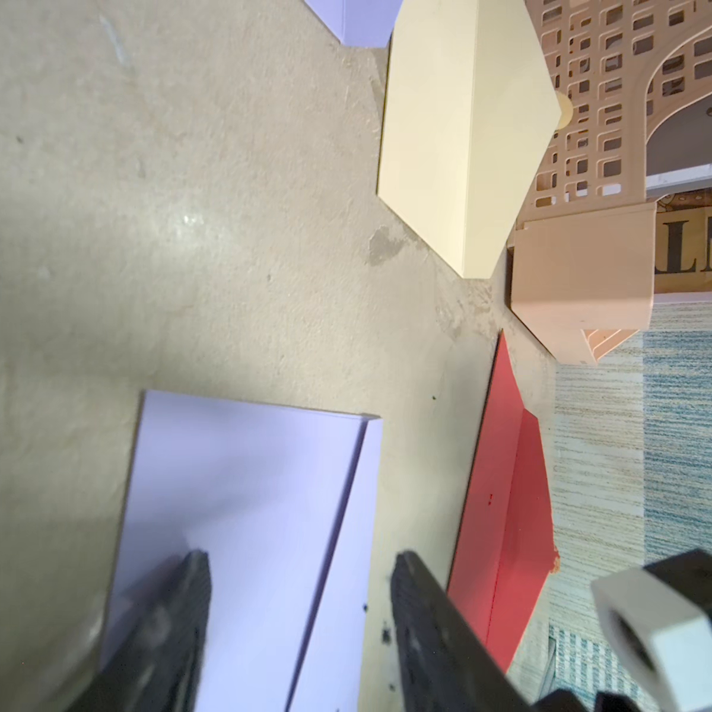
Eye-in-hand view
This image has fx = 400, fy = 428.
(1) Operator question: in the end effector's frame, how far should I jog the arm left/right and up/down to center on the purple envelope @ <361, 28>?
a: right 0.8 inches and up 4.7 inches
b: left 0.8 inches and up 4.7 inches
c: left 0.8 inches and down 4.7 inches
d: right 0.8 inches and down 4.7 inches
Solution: a
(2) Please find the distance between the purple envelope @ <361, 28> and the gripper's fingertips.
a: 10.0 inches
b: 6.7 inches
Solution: b
